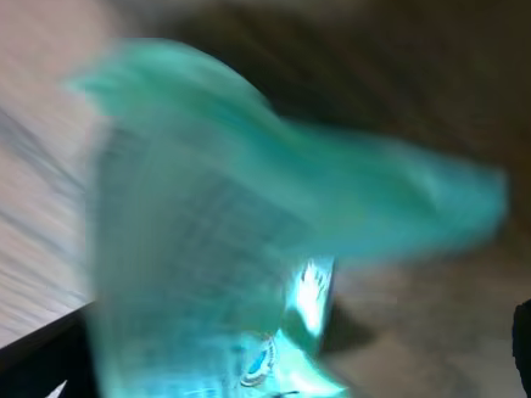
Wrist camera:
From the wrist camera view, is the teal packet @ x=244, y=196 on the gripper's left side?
yep
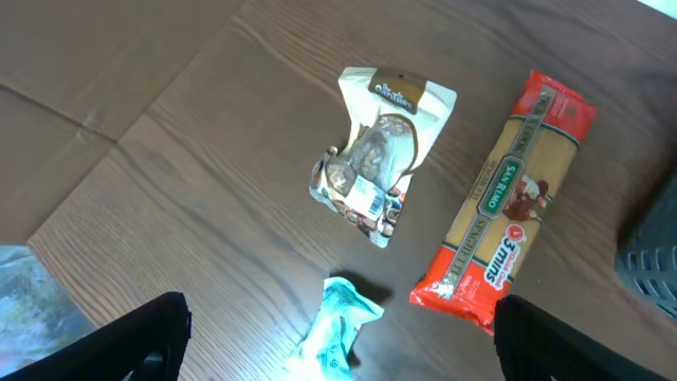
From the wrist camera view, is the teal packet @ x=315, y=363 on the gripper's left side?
yep
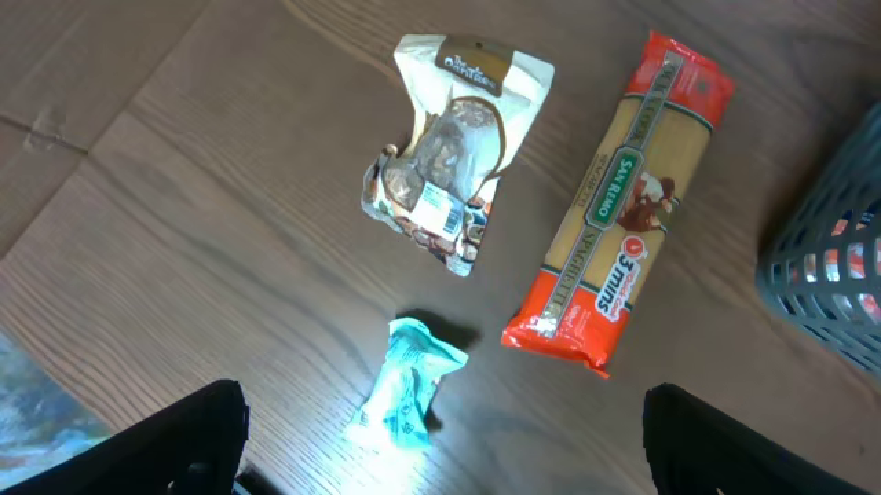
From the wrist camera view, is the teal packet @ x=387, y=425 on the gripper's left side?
yep
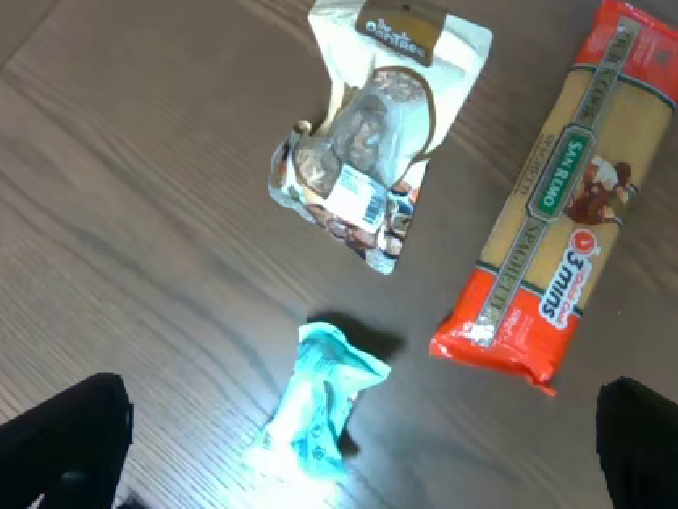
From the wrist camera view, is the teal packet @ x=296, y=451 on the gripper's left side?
yep
